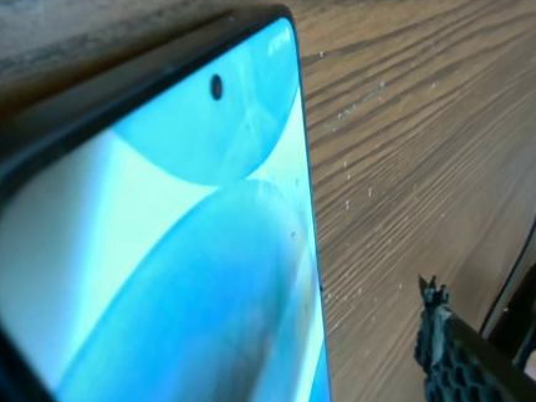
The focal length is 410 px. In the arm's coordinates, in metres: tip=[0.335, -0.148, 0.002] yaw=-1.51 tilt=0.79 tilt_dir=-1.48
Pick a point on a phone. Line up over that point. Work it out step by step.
Phone: pixel (124, 238)
Spot straight below the gripper: (278, 318)
Offset right in the image ≈ -0.033 m
Offset up in the image ≈ 0.039 m
Image right, in the arm's axes = (cos(yaw), sin(yaw)) = (cos(-1.51), sin(-1.51)) = (0.061, -0.998)
Image up, in the arm's axes = (-sin(yaw), cos(yaw)) = (0.998, 0.061)
Move = offset right × image right + offset up × image up = -0.033 × (0.061, -0.998) + 0.039 × (0.998, 0.061) = (0.037, 0.035) m
Goal = tip + move = (0.335, -0.148) + (0.037, 0.035) = (0.372, -0.113) m
Length of the move = √(0.037² + 0.035²) = 0.051 m
Lined up already (within 0.02 m)? 0.051 ≥ 0.02, so no
